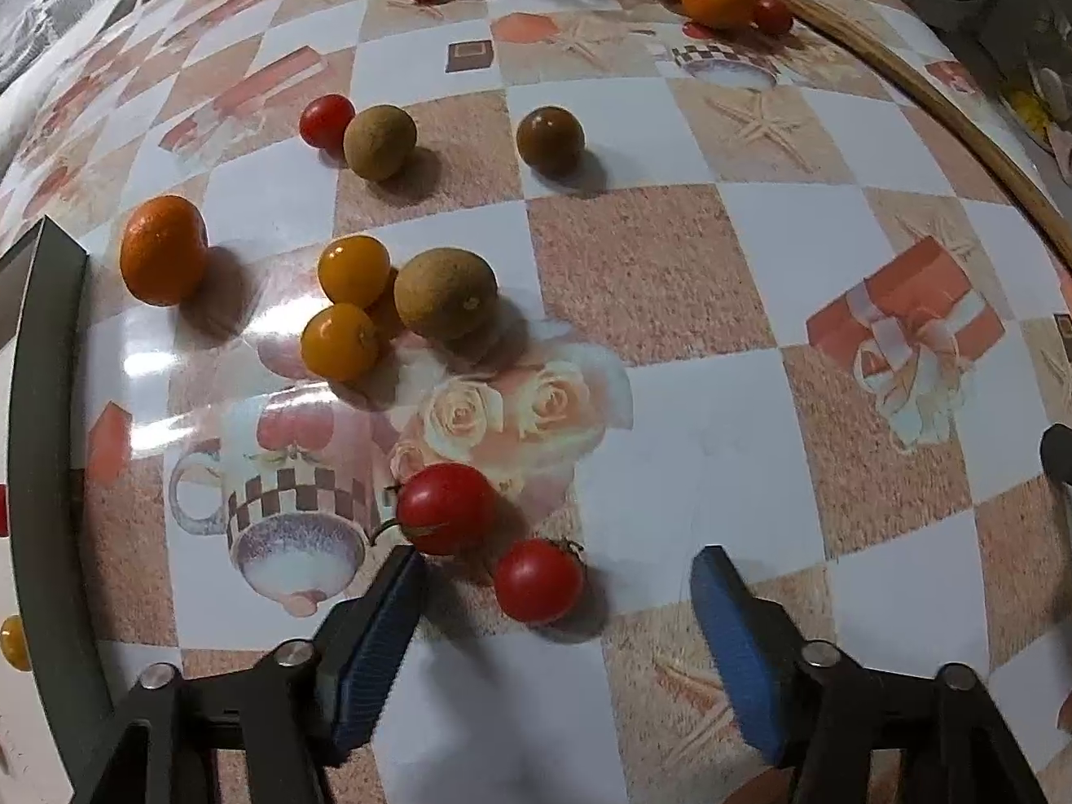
Is the red cherry tomato near [537, 577] thinner than 0.04 metres in width? Return JSON. -> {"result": true}
Would a person carrying the yellow cherry tomato near [351, 265] over to the red cherry tomato near [537, 577] have to move it toward the right or the left side of the photo? Return JSON. -> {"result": "right"}
Looking at the frame, which way is the red cherry tomato near [537, 577] from the yellow cherry tomato near [351, 265], up or down? Return JSON. -> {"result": "down"}
